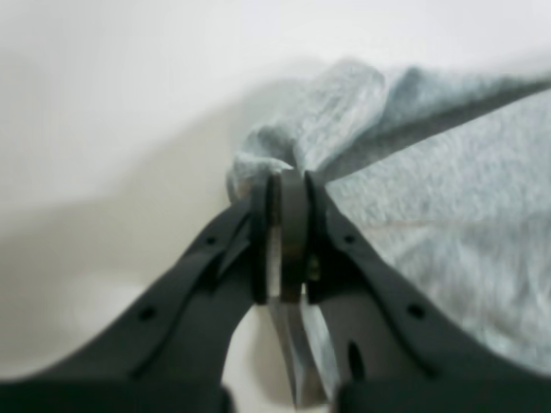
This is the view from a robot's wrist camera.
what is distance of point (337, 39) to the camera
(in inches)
6.7 inches
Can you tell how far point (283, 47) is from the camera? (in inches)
6.7 inches
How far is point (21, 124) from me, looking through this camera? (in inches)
7.4 inches
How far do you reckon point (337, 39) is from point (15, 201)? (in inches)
8.4 inches
